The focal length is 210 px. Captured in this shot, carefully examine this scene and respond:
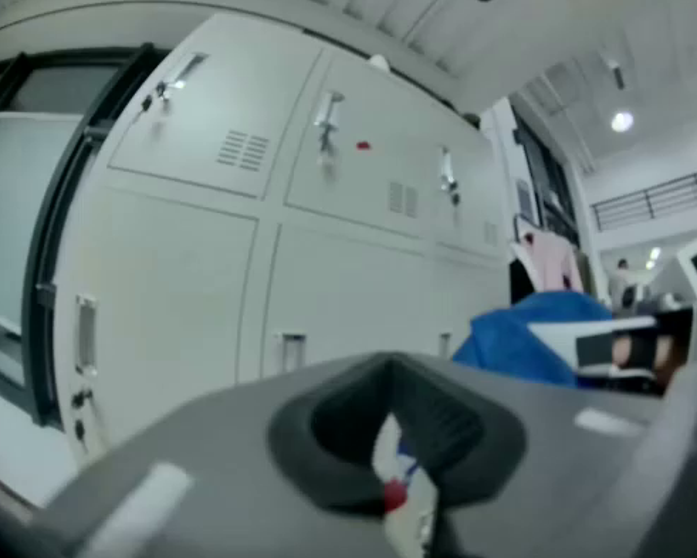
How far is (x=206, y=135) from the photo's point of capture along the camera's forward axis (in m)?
0.26

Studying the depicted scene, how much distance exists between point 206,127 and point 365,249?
0.32m

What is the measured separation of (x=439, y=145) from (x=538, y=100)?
4.77 metres

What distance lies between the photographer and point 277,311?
0.960 feet

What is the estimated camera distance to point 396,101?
0.40 meters

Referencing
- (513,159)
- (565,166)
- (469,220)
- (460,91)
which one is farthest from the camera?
(565,166)

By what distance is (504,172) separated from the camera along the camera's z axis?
1347 mm

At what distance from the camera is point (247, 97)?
281 millimetres

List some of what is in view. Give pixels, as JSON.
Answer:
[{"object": "cloth", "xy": [506, 341]}]

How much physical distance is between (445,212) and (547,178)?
14.101ft

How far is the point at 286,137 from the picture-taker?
12.05 inches

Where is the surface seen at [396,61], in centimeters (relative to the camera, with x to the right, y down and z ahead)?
(26.1, -142.7, 95.8)

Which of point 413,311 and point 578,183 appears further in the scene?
point 578,183

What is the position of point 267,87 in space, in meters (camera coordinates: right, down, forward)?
(-0.163, -0.337, 0.293)

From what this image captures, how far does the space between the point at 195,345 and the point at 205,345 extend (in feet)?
0.04

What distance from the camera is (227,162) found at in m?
0.27

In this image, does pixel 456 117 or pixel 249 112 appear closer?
pixel 249 112

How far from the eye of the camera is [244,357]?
10.75 inches
